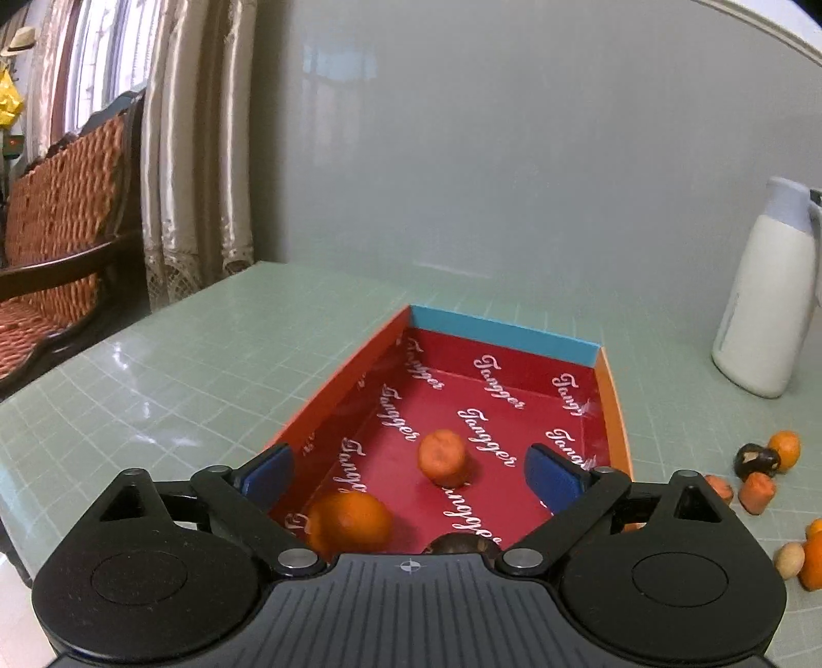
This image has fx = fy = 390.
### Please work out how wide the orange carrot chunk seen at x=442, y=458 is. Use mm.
31 mm

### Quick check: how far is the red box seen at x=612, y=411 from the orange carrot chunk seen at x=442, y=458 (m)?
approx 0.108 m

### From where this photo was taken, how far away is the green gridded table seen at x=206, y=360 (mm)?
I'd estimate 319 mm.

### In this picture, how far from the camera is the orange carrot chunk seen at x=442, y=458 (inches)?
It's about 8.5 in away.

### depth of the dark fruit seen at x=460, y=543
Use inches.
The depth is 5.9 in.

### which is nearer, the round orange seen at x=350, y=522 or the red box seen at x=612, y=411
The closer one is the round orange.

